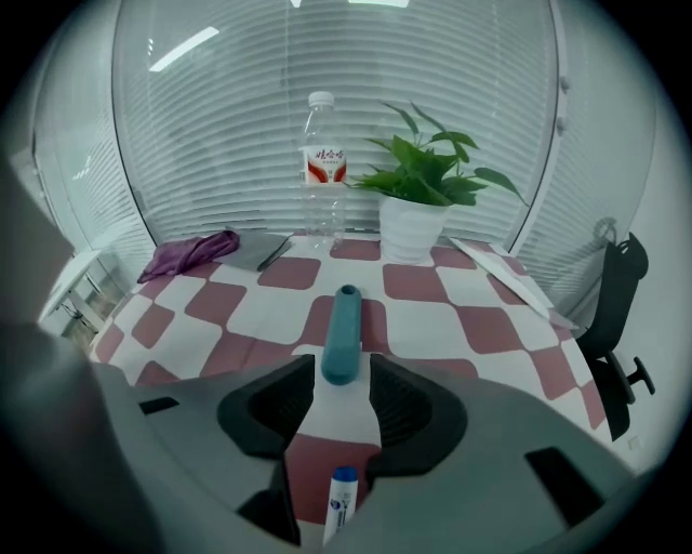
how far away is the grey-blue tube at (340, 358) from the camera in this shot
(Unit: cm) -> 12.2 cm.
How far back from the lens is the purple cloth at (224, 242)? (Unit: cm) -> 26.7 cm.
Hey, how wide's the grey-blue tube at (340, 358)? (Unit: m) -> 0.028 m.
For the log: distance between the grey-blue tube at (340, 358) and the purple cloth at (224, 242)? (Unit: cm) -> 29.6 cm.
